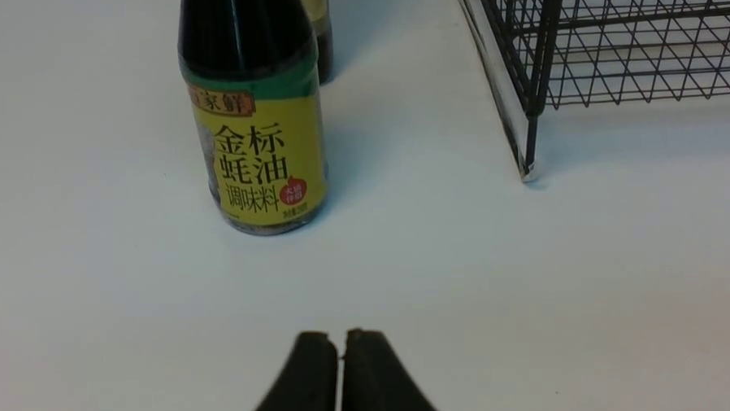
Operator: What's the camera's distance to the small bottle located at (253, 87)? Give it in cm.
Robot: Looks like 28.1 cm.
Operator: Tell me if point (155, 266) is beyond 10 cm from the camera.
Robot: Yes
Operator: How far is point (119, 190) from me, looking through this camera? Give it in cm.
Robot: The camera is 36.2 cm from point (119, 190).
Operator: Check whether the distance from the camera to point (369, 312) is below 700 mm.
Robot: Yes
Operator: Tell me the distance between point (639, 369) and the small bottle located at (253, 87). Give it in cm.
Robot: Close to 18.0 cm.
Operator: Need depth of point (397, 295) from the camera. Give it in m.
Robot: Close to 0.309 m.
